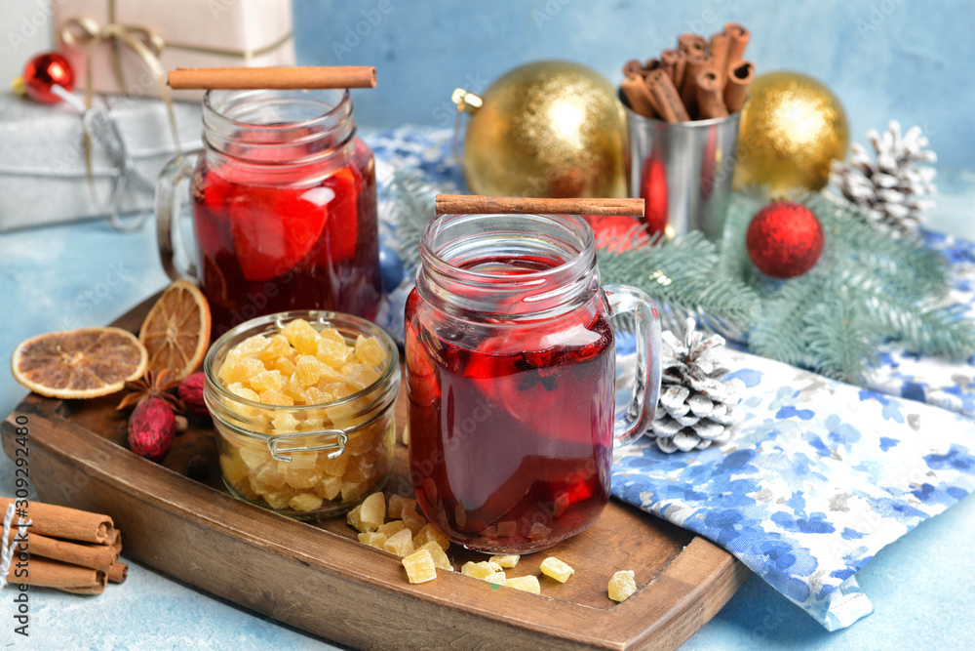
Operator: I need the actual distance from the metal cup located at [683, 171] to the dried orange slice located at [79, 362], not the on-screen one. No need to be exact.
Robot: 30 cm
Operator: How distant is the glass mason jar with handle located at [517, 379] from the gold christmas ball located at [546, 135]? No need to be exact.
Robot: 25 cm
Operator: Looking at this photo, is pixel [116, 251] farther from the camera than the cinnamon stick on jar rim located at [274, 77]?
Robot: yep
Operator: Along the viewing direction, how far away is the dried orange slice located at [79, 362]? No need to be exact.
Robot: 64 cm
